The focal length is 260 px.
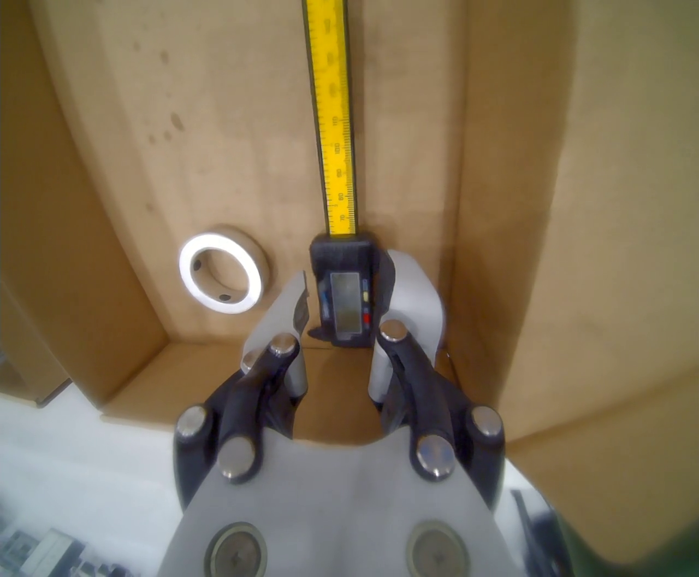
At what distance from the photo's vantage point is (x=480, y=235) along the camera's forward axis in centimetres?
10.1

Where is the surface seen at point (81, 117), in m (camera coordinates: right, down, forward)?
(-0.139, -0.087, 0.131)

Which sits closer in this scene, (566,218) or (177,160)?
(566,218)

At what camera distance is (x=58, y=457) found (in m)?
0.261

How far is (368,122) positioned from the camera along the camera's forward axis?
113 millimetres

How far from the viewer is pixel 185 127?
12.7 centimetres

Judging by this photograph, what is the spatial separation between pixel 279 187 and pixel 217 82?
0.171 ft

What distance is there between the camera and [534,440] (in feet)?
0.334

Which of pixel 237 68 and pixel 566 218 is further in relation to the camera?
pixel 237 68

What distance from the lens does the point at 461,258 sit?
0.410 ft

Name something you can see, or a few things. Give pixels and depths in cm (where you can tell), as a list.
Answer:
- metal ring (223, 272)
- digital caliper (345, 307): 12.9 cm

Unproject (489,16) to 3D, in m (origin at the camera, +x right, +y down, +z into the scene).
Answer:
(0.046, -0.082, 0.074)

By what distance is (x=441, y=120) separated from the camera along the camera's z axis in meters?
0.108

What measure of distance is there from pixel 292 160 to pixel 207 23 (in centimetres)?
6.5

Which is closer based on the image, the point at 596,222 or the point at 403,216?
the point at 596,222

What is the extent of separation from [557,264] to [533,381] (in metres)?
0.044

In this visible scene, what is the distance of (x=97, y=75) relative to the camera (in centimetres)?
11.9

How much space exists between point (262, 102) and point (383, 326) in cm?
11.1
